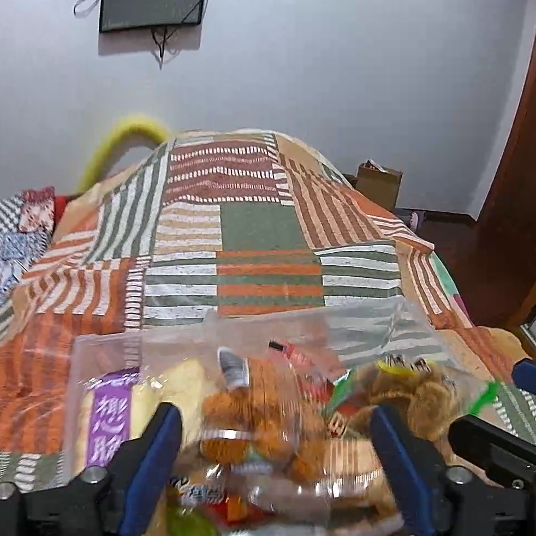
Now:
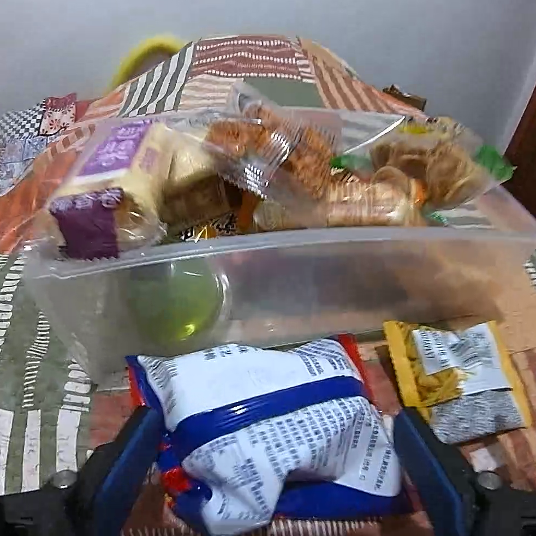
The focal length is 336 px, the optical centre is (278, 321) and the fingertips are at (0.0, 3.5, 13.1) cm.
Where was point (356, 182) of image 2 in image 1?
[339, 438]
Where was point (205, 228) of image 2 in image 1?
[200, 475]
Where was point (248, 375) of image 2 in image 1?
out of view
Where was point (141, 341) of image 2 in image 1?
out of view
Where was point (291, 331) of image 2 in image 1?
out of view
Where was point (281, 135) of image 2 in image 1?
[284, 432]
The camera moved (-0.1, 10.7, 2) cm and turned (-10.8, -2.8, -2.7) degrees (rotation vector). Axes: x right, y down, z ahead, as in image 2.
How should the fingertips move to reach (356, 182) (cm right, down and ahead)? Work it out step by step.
In image 1: (339, 438)
Lens distortion: too large to triangulate
Estimated depth: about 16.3 cm
Right of the camera: about 4.1 cm
Down from the camera: about -7.4 cm
From the fingertips = (right, down, depth) - fingertips = (4.1, -7.4, 16.3) - (0.0, 3.5, 13.1) = (4.1, -10.9, 3.2) cm
Between the fingers? no
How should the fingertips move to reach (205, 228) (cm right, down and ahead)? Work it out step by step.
In image 1: (200, 475)
Lens distortion: too large to triangulate
Estimated depth: about 17.9 cm
Right of the camera: about -4.1 cm
Down from the camera: about -5.2 cm
From the fingertips = (right, down, depth) - fingertips = (-4.1, -5.2, 17.9) - (0.0, 3.5, 13.1) = (-4.1, -8.7, 4.8) cm
Between the fingers? no
